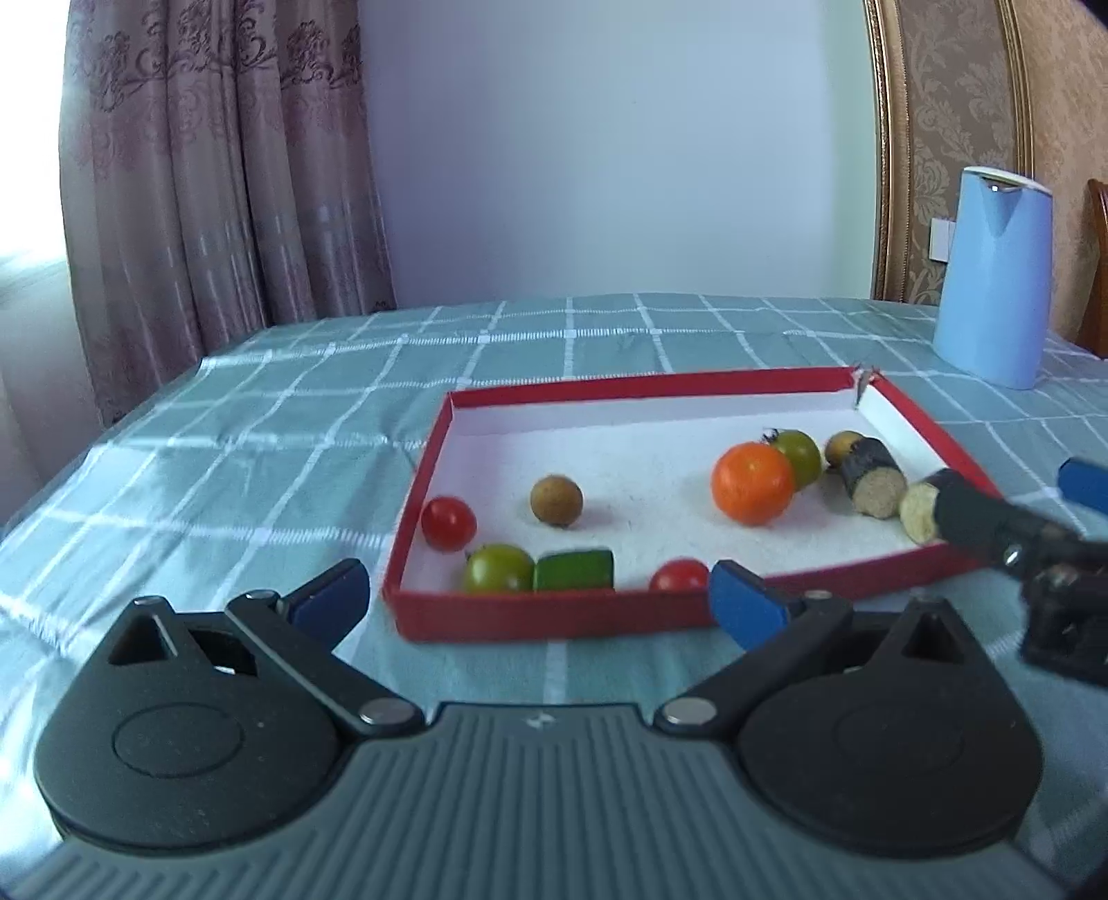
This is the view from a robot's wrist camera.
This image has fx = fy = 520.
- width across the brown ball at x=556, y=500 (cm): 3
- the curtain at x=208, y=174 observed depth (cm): 71
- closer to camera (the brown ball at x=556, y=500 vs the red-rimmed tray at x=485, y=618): red-rimmed tray
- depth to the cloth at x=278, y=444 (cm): 37
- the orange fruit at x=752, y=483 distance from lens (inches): 10
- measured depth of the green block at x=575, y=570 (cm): 20
